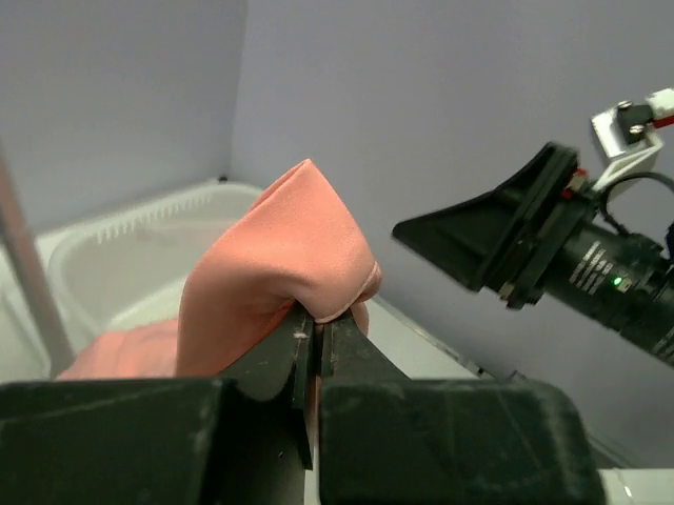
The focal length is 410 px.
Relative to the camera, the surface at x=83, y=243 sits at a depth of 20 inches.
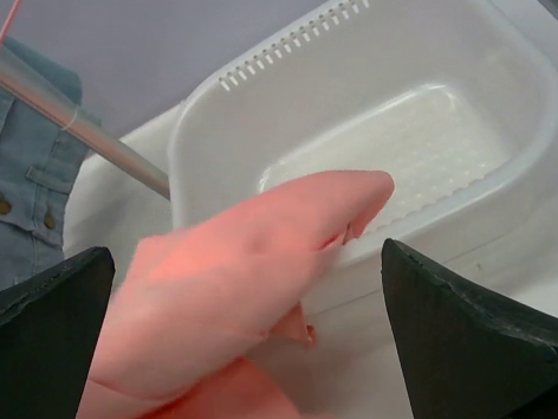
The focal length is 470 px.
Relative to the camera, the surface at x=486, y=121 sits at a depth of 20 inches.
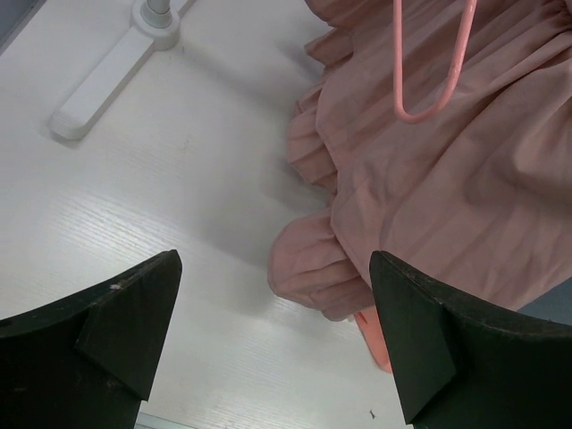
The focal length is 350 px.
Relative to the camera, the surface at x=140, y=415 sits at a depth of 14 inches.
